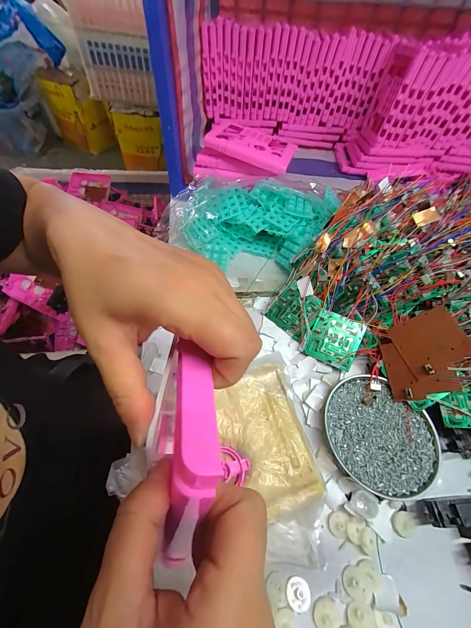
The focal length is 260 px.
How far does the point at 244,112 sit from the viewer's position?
67.0cm

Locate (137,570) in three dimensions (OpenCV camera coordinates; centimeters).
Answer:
(-3.9, 10.2, 10.6)

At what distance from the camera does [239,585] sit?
0.095 m

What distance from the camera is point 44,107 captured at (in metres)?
1.774

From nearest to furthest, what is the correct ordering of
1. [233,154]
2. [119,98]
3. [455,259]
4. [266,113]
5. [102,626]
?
[102,626], [455,259], [233,154], [266,113], [119,98]

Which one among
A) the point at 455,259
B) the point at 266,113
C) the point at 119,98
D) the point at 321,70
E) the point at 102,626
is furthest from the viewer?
the point at 119,98

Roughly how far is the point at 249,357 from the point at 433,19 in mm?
971

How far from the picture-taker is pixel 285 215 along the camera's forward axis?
0.451 m

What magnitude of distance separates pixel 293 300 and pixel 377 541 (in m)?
0.299

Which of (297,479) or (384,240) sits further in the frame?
(384,240)

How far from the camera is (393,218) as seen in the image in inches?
14.91

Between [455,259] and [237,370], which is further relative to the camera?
[455,259]

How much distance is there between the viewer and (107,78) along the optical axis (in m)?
1.277

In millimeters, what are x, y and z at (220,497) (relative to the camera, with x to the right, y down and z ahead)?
(-7, 86, 124)

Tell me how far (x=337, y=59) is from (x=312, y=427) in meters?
0.750

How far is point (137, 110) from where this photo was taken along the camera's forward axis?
4.528ft

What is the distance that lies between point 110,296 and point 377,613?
367 millimetres

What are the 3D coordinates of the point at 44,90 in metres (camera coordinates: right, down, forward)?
(-1.224, -1.437, 1.686)

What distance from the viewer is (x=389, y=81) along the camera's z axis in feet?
1.843

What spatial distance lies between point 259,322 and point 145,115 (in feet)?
5.055

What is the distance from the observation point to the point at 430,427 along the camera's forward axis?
32.5cm

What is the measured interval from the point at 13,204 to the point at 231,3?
76.6cm

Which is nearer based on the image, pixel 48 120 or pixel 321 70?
pixel 321 70
